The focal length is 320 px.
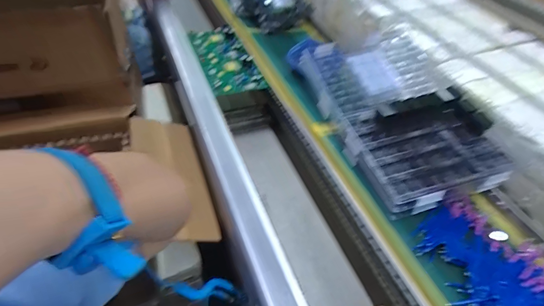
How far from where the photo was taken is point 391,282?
41.6cm

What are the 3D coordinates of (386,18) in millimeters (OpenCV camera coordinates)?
(284, -334, 800)

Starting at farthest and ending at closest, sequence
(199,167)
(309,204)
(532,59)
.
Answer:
(532,59) → (309,204) → (199,167)

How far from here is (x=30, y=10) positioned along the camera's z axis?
0.568 metres

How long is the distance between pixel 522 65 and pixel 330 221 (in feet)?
1.706

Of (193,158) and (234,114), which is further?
(234,114)

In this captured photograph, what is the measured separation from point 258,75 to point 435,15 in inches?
19.24

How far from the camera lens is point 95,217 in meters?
0.145

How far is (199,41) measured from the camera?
798 mm

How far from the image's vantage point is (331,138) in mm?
556

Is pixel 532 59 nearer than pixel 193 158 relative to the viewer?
No

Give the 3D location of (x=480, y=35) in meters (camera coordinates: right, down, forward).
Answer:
(0.480, -0.269, 0.741)

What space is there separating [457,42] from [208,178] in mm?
623

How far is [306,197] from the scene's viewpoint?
23.13 inches

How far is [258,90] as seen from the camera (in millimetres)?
682

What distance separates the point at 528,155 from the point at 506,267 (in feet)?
0.732

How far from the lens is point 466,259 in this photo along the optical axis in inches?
15.90

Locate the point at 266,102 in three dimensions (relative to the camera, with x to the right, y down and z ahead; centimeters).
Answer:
(-1.3, -11.5, 73.8)

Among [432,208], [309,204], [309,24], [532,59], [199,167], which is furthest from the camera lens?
[309,24]

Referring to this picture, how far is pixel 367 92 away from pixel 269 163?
0.230 meters

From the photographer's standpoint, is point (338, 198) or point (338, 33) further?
point (338, 33)

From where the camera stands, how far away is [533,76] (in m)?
0.622

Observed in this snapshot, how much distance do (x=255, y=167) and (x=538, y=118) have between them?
50.0 cm
